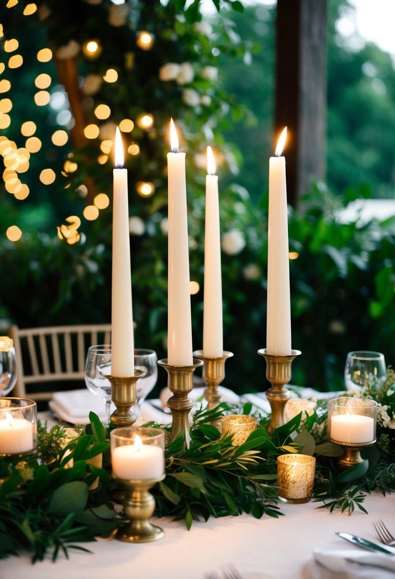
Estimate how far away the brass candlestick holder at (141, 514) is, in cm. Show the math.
Endpoints: (139, 480), (139, 543)
Physical size ≈ 8.2 cm
Apparent size = 543 − 480 = 63 px
Focal length ≈ 620 px
Distance from the camera = focal length × physical size / apparent size = 620 × 8.2 / 63 = 80.7 cm
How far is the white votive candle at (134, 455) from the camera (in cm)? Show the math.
Endpoints: (111, 457), (164, 457)
Physical size ≈ 6.7 cm
Apparent size = 164 − 111 = 53 px
Distance from the camera = focal length × physical size / apparent size = 620 × 6.7 / 53 = 78.4 cm
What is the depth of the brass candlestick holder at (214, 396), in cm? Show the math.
Endpoints: (223, 351), (211, 424)
Physical size ≈ 13.5 cm
Apparent size = √((223 − 211)² + (424 − 351)²) = 74 px
Distance from the camera = focal length × physical size / apparent size = 620 × 13.5 / 74 = 113.1 cm
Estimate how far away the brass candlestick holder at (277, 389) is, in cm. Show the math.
Endpoints: (260, 349), (271, 434)
Physical size ≈ 14.2 cm
Apparent size = √((271 − 260)² + (434 − 349)²) = 86 px
Distance from the camera = focal length × physical size / apparent size = 620 × 14.2 / 86 = 102.4 cm
